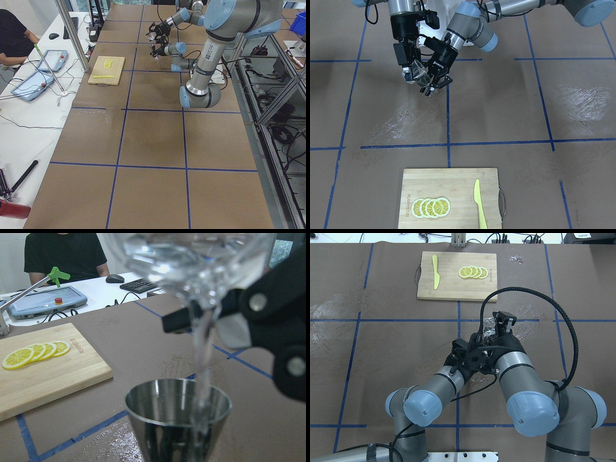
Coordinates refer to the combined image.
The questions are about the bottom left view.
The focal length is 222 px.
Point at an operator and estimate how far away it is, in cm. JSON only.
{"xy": [67, 252], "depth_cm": 140.6}
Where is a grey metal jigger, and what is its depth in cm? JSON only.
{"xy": [177, 416], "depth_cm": 20.8}
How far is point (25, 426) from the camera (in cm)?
31.8
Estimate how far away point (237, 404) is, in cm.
35.6
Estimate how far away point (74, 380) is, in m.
0.379
